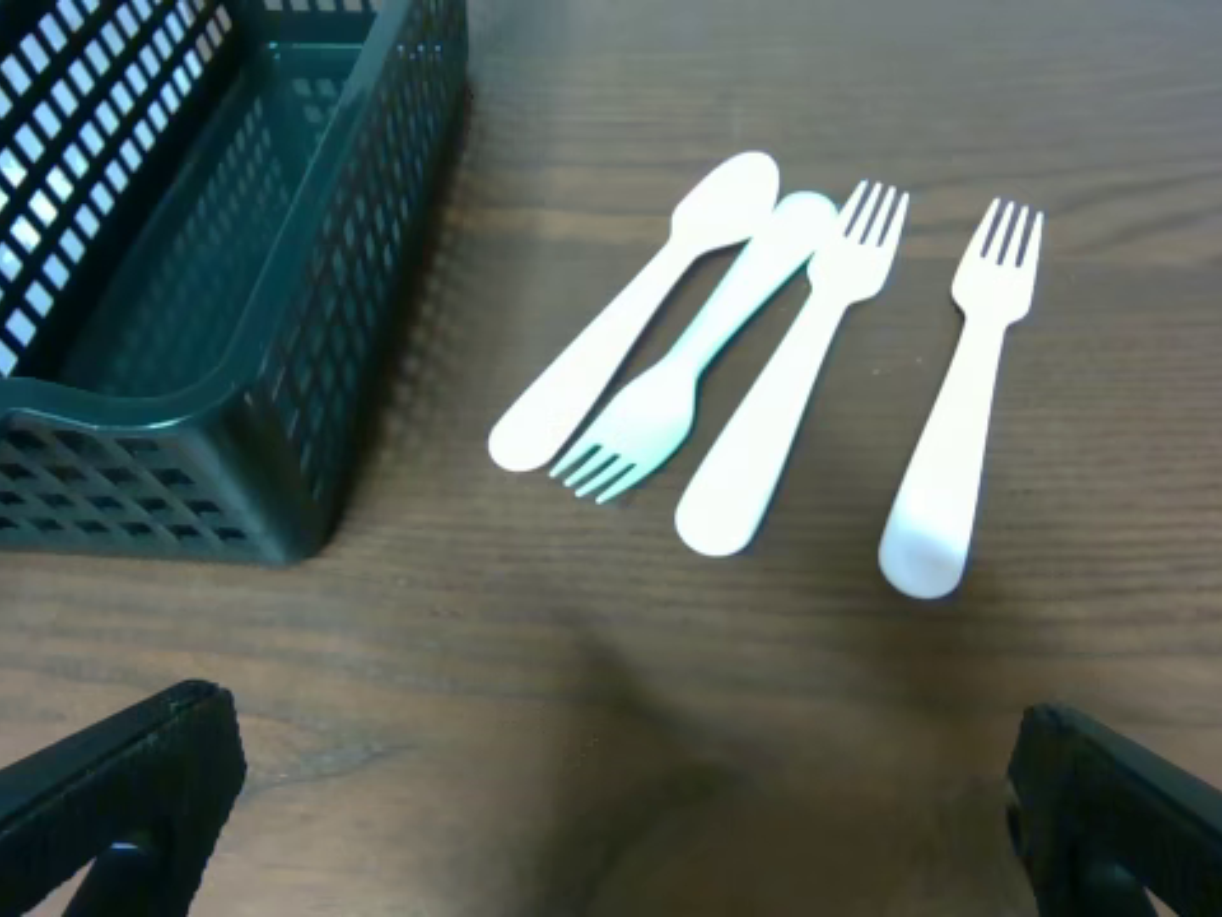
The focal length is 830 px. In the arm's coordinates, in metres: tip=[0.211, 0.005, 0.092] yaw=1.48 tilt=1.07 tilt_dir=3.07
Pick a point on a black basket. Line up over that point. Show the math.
Black basket: at (118, 281)
Where the gripper would land: (638, 900)
Error right in the picture ~ -0.179 m
Error up in the picture ~ 0.190 m
Picture right, in the arm's axes = (cos(yaw), sin(yaw)) = (cos(1.48), sin(1.48)) = (0.091, 0.996)
Picture up, in the arm's axes = (-sin(yaw), cos(yaw)) = (-0.996, 0.091)
Move = error right * picture right + error up * picture up = -0.179 * (0.091, 0.996) + 0.190 * (-0.996, 0.091) = (-0.206, -0.161) m
Target = tip + move = (0.211, 0.005) + (-0.206, -0.161) = (0.005, -0.156) m
Length of the move = sqrt((-0.206)**2 + (-0.161)**2) = 0.261 m
Lined up already (within 0.02 m)? 0.261 >= 0.02, so no
